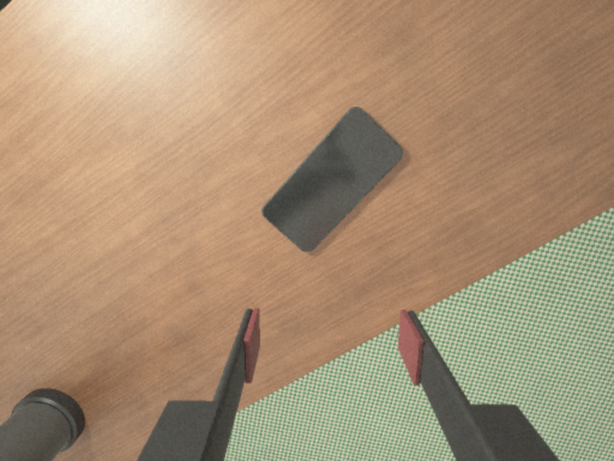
The phone located at column 332, row 179 lies to the gripper's right.
Measured from the camera, the phone located at column 332, row 179 is 38.3 cm away.
Aligning the fingers with the phone located at column 332, row 179, as seen in the wrist camera, takes a vertical move of 3.6 cm up.
Projected onto the approach axis, the distance from the fingertips to the spot at column 179, row 199 comes to 26.3 cm.
The off-center distance of the spot at column 179, row 199 from the gripper centerline is 15.3 cm to the left.
